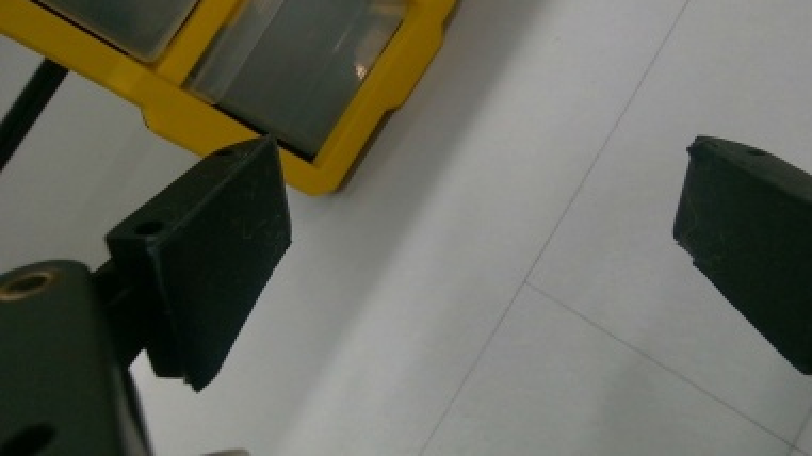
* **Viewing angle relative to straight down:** 51 deg
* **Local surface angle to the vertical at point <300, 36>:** 4 deg
